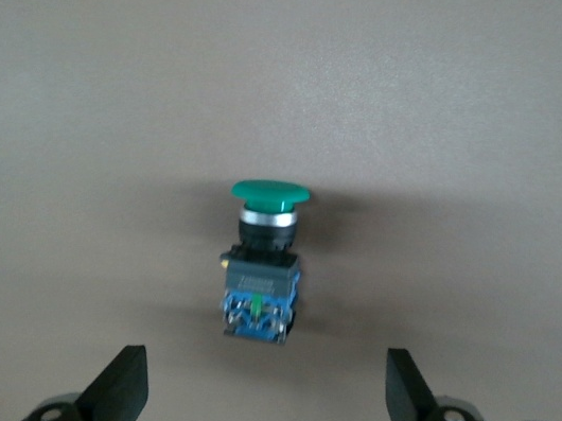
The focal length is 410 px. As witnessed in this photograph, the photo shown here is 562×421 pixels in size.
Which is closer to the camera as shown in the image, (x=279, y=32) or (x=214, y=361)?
(x=279, y=32)

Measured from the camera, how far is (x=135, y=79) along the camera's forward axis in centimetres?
23.5

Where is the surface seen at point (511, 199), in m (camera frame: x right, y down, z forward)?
(0.119, -0.005, 0.207)

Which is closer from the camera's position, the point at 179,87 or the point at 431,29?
the point at 431,29

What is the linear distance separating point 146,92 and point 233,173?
0.222 feet

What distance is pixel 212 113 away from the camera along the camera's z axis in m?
0.230

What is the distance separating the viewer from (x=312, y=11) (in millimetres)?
213

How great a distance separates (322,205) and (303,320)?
0.222 feet

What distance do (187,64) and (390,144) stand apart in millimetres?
120

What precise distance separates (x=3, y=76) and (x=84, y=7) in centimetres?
6.6

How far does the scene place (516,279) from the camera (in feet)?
0.692

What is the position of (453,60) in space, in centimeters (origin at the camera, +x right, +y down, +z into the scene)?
(8.8, -7.6, 20.4)

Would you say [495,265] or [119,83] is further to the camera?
[119,83]

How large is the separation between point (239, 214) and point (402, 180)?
92 millimetres

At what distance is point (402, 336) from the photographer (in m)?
0.226

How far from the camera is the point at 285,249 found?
0.714 ft

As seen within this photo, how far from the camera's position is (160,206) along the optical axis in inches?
9.53

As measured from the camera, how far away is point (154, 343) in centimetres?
25.4

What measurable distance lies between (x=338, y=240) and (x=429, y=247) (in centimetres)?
4.9

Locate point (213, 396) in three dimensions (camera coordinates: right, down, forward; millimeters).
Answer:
(-41, 113, 251)

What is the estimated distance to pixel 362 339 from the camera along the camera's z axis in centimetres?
23.0
